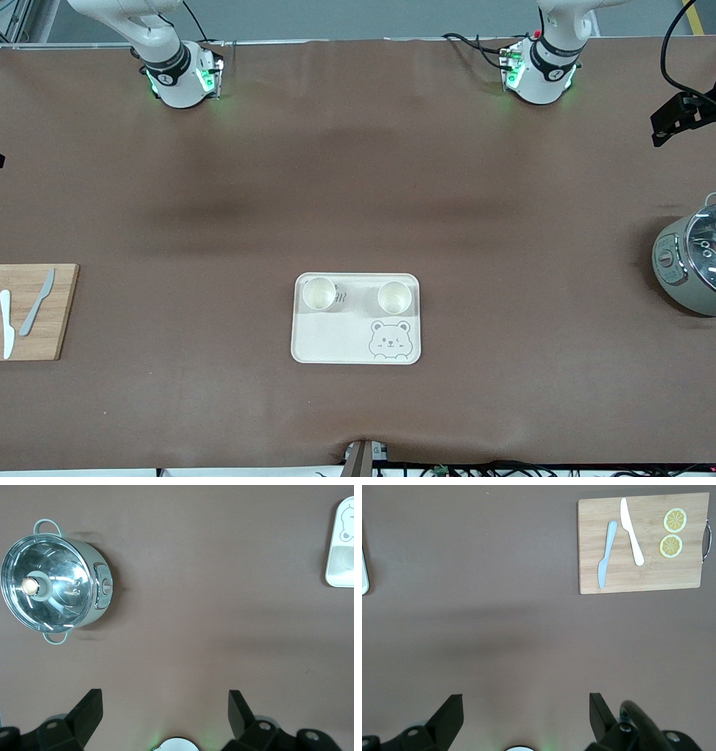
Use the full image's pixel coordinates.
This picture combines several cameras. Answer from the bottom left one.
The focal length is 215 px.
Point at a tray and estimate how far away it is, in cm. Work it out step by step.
Position in the image: (340, 546)
Endpoints: (339, 504), (339, 587)
Size in the image = 587 - 504 = 83 px
Real size ≈ 20.7 cm
Distance = focal length × real size / size in the image = 215 × 20.7 / 83 = 53.6 cm
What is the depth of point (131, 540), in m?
0.612
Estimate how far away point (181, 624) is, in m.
0.643
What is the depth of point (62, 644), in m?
0.696
